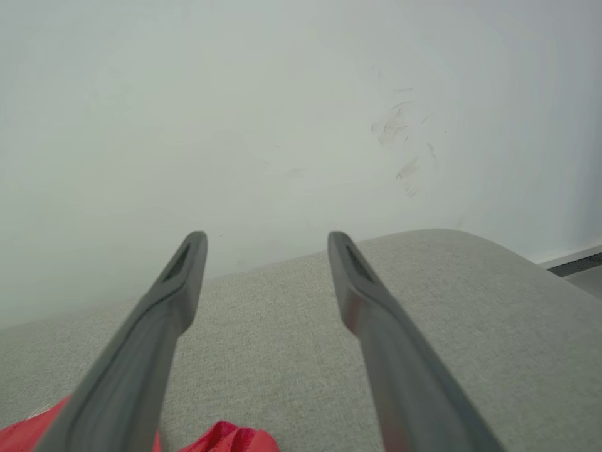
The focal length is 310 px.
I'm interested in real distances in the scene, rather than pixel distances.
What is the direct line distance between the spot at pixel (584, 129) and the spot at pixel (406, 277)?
About 60.1 centimetres

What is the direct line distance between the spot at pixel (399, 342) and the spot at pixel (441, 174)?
About 60.8 centimetres

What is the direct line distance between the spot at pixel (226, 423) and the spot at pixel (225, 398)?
About 2.4 centimetres

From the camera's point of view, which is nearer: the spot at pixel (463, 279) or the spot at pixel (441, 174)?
The spot at pixel (463, 279)

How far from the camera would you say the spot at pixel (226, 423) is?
About 19.8 centimetres

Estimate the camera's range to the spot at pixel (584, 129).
About 64.8 centimetres

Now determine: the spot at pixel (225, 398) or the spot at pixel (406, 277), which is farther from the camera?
The spot at pixel (406, 277)

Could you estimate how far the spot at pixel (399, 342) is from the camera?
About 7.2 centimetres

